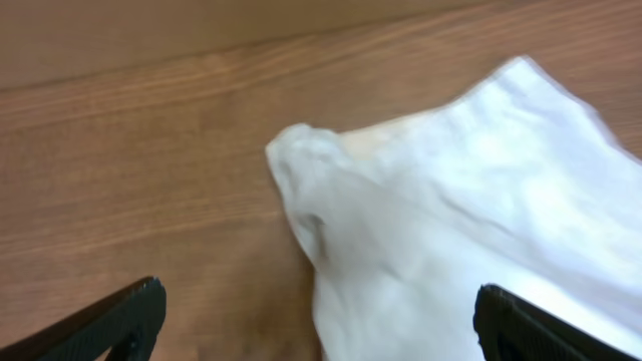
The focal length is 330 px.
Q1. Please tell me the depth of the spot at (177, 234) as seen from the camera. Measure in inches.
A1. approximately 10.4 in

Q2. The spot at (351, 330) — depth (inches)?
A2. approximately 8.5 in

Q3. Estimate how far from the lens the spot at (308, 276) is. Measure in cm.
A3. approximately 24.1 cm

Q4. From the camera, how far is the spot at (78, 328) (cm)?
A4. approximately 6.4 cm

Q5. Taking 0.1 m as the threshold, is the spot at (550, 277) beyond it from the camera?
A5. yes

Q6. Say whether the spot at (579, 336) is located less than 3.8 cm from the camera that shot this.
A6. no

